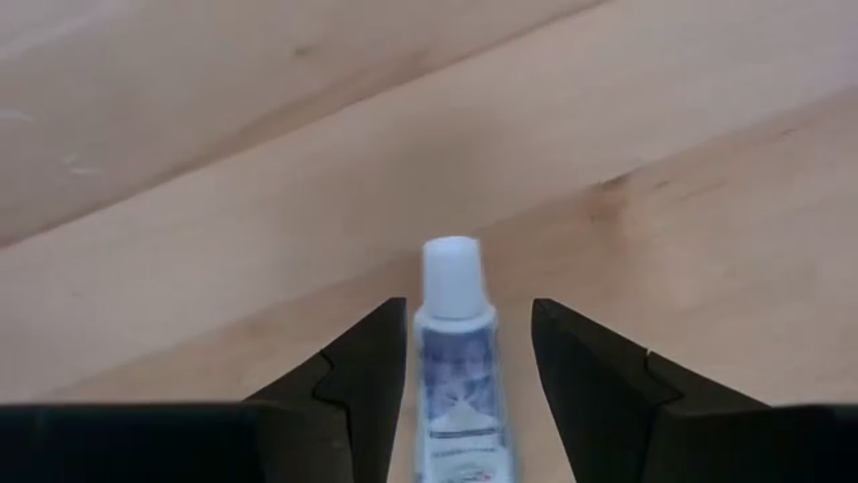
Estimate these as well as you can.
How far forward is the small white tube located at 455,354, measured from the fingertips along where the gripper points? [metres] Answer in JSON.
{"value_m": 0.014}

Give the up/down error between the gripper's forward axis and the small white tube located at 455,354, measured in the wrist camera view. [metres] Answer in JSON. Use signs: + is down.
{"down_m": 0.019}

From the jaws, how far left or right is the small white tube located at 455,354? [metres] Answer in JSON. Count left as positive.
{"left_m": 0.003}

